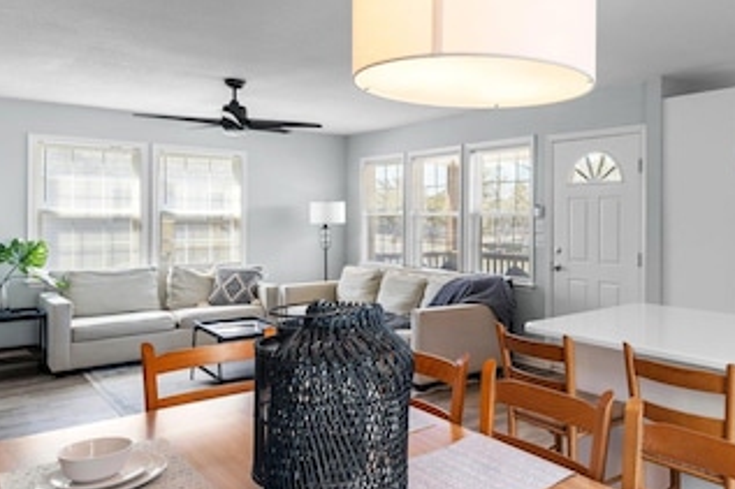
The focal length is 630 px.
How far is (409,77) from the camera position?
1.42 m

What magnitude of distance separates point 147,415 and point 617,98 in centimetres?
412

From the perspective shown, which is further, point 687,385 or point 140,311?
point 140,311

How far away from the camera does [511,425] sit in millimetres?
1851

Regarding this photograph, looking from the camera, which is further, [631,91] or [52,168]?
[52,168]

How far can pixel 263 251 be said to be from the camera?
7.70 meters

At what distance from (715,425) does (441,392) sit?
10.7 feet

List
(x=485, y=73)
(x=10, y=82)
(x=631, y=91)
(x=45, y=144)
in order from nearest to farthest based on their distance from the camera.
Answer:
(x=485, y=73)
(x=631, y=91)
(x=10, y=82)
(x=45, y=144)

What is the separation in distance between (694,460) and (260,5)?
2937 mm

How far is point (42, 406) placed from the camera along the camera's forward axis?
4958 millimetres

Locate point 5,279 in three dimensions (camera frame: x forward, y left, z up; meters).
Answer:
(6.36, 3.06, -0.29)

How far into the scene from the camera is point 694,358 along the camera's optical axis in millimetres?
1934

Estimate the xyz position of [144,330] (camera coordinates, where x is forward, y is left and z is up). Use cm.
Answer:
(609, 186, -74)

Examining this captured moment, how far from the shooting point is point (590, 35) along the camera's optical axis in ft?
3.54

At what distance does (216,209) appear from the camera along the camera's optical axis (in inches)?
292

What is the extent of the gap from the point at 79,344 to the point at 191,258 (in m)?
1.70

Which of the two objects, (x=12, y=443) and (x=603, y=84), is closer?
(x=12, y=443)

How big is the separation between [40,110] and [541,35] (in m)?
6.45

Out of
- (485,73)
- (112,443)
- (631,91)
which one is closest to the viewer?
(485,73)

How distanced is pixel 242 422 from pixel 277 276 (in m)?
5.96

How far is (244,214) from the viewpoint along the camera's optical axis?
7538mm

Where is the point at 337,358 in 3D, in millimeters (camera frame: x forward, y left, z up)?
(1031, 37, -179)

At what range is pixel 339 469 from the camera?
1.03 metres
